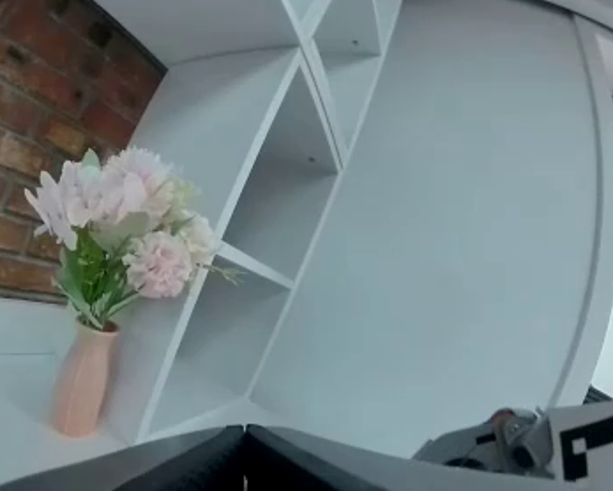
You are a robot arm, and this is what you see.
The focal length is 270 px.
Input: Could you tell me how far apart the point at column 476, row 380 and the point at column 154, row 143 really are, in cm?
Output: 78.4 centimeters.
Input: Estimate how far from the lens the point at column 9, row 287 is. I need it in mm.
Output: 254 millimeters.
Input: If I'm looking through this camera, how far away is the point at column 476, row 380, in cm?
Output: 55.3 centimeters.
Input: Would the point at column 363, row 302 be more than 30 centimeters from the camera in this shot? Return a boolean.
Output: True
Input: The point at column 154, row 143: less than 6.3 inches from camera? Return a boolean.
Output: False
